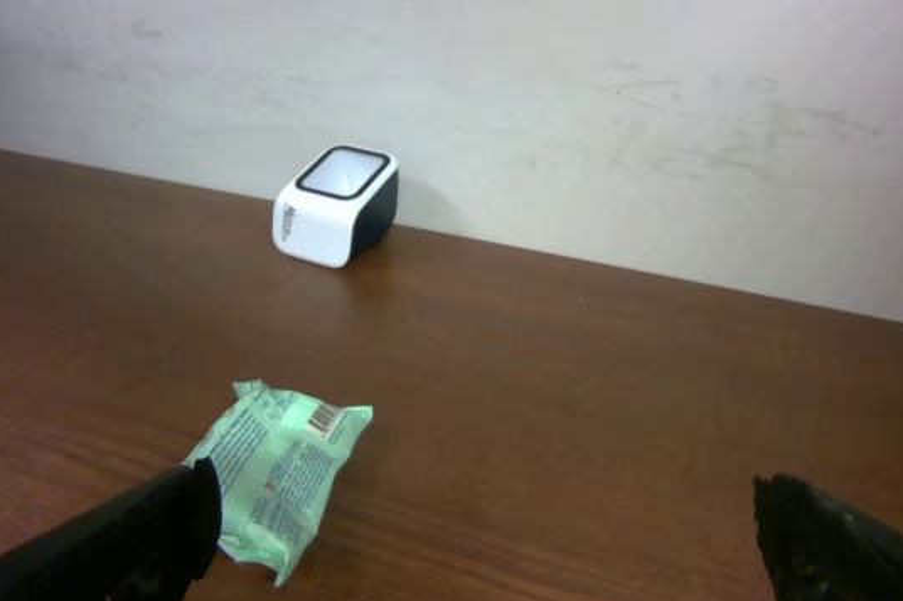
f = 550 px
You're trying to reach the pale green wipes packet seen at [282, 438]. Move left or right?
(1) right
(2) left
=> 2
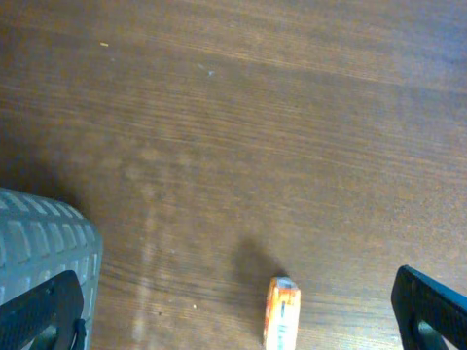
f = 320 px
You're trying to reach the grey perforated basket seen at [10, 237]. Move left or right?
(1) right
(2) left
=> 2
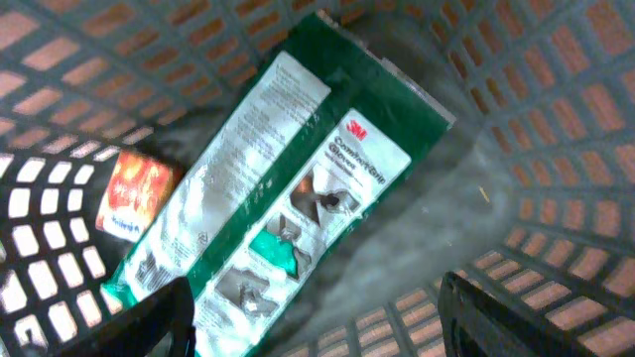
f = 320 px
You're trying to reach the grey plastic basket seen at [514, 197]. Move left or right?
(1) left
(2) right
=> 2
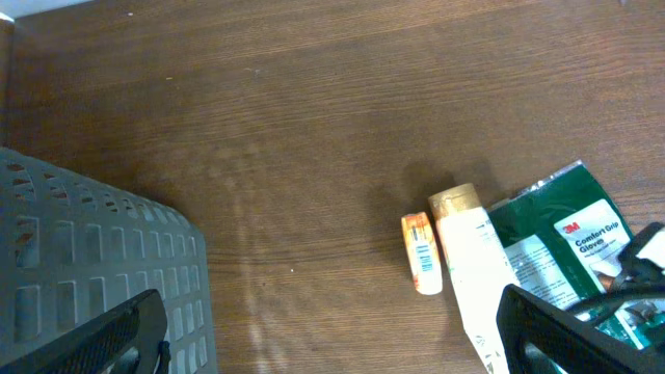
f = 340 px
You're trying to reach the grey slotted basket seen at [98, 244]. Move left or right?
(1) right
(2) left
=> 2
